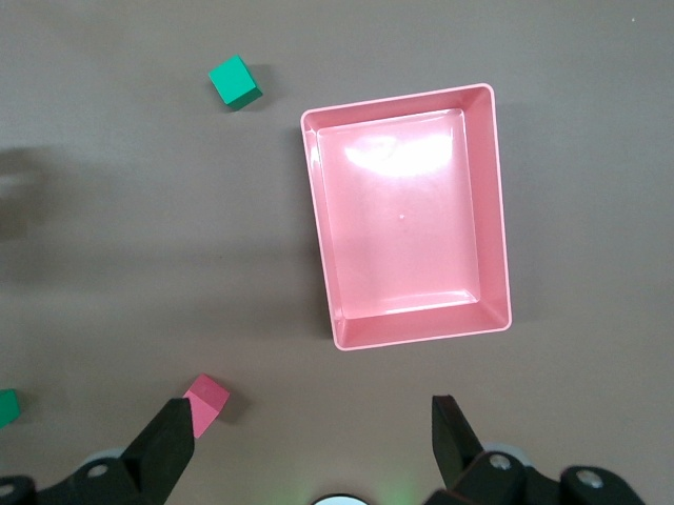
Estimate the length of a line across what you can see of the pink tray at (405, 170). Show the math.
Real span: about 32.8 cm
Opposite edges: (395, 97), (432, 338)
Span in the image = sqrt((432 - 395)^2 + (338 - 97)^2) = 244 px
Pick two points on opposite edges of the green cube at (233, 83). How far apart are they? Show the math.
Real span: about 5.1 cm
Opposite edges: (219, 93), (251, 73)
Span in the image = sqrt((251 - 219)^2 + (93 - 73)^2) = 38 px
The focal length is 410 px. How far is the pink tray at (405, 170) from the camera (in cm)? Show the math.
Depth = focal length * real span / span in the image = 410 * 32.8 / 244 = 55.1 cm
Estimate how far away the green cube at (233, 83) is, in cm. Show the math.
Depth = focal length * real span / span in the image = 410 * 5.1 / 38 = 55.0 cm
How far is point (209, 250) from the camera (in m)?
0.647
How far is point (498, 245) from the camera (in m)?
0.550
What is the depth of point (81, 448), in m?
0.725
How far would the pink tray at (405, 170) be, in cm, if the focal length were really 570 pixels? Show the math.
Depth = focal length * real span / span in the image = 570 * 32.8 / 244 = 76.6 cm
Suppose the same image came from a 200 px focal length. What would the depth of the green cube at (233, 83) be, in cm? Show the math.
Depth = focal length * real span / span in the image = 200 * 5.1 / 38 = 26.8 cm
